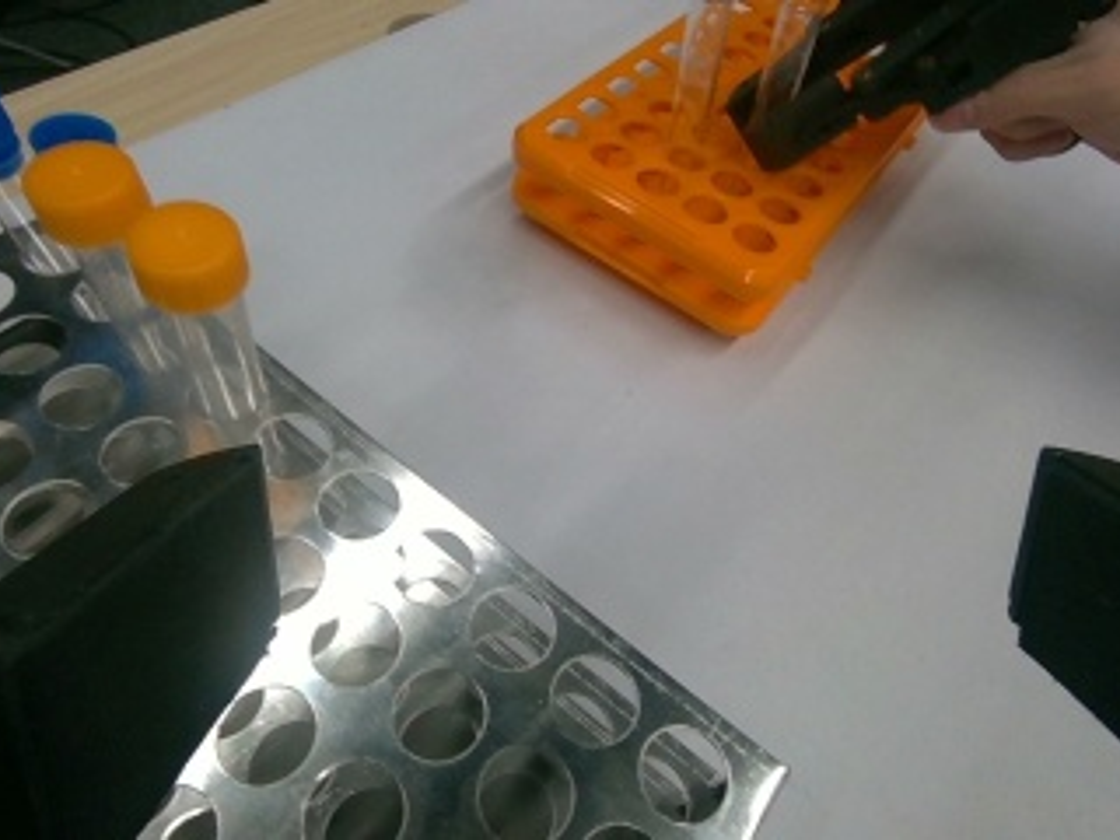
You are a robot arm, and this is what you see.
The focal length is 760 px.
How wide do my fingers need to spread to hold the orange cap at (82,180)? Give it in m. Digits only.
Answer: 0.020
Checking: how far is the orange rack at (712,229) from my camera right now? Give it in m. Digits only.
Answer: 0.289
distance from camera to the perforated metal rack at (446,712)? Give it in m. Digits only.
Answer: 0.155
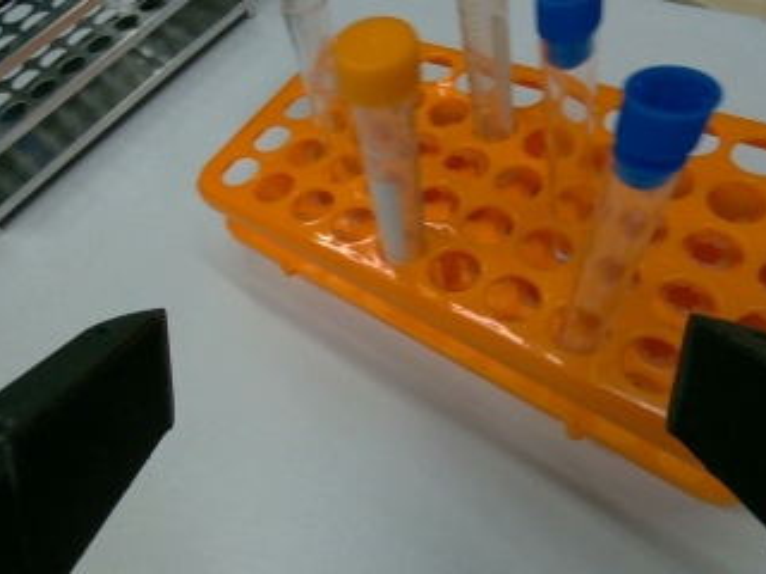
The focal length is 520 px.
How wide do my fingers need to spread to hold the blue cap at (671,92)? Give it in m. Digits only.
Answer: 0.015
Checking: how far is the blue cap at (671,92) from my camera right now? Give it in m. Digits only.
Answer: 0.096
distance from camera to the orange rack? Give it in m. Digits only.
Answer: 0.159
